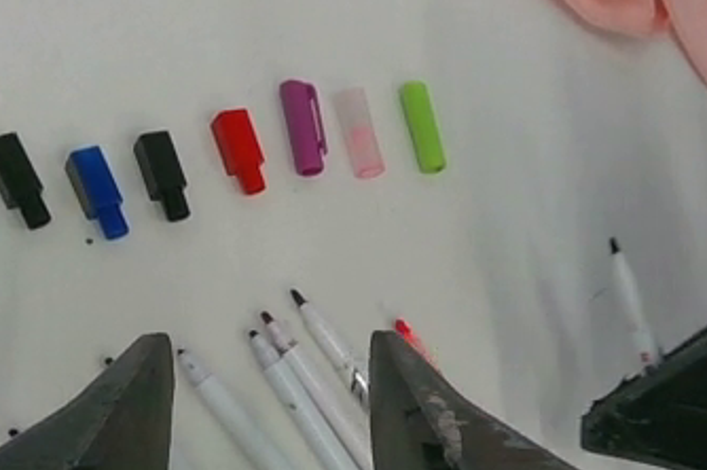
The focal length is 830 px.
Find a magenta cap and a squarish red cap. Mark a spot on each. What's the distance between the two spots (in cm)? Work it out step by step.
Magenta cap: at (299, 98), depth ≈ 34.5 cm
Squarish red cap: at (233, 130), depth ≈ 32.5 cm
Offset across the image ≈ 3.1 cm
Depth offset = 34.5 - 32.5 = 2.0 cm
Distance = √(offset across the image² + depth offset²) = √(3.1² + 2.0²) = 3.7 cm
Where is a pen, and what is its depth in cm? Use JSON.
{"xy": [314, 426], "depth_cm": 29.9}
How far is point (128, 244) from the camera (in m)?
0.300
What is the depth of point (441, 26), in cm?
40.8
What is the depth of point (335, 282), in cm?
33.0
